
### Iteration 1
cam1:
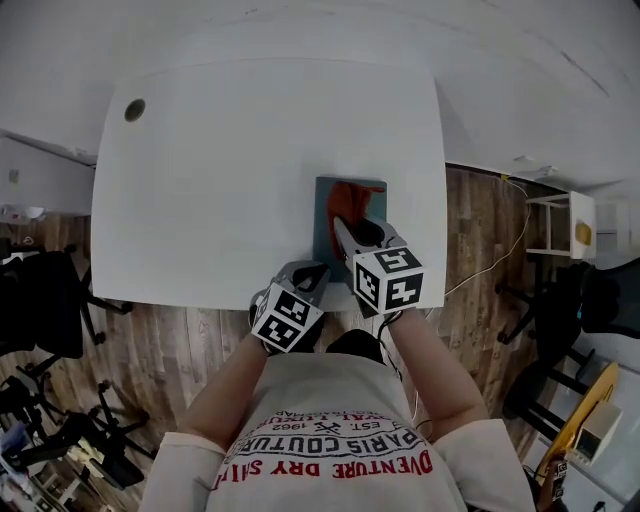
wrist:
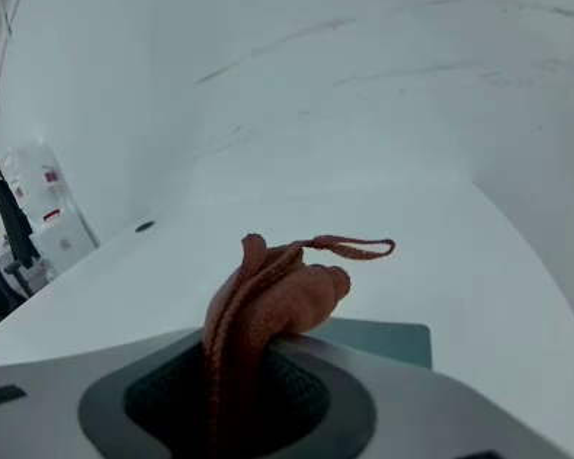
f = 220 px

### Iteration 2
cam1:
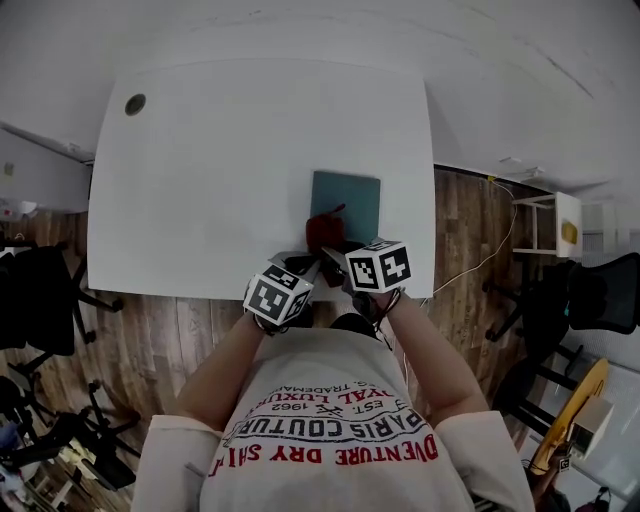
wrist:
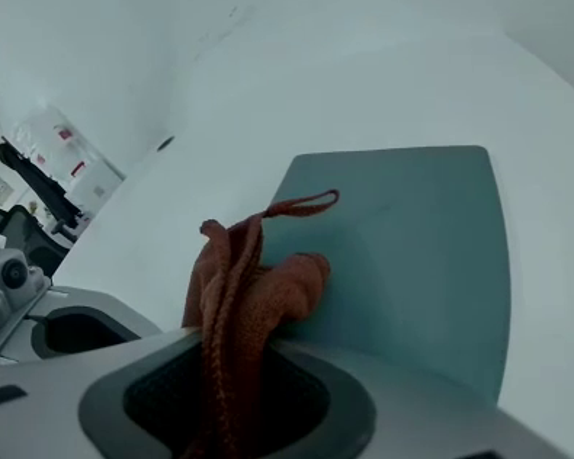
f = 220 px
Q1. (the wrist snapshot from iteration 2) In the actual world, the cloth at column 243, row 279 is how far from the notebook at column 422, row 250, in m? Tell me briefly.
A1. Around 0.090 m.

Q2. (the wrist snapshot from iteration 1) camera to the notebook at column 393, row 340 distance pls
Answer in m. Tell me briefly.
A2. Around 0.165 m.

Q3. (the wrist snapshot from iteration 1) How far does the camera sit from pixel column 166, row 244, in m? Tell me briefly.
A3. I'd estimate 0.428 m.

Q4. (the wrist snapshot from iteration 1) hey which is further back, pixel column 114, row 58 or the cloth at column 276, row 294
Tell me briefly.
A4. Pixel column 114, row 58 is the farther one.

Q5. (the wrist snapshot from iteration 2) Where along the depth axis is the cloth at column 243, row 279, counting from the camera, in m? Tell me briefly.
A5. It's about 0.095 m away.

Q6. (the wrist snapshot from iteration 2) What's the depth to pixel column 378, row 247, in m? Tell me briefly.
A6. Depth: 0.120 m.

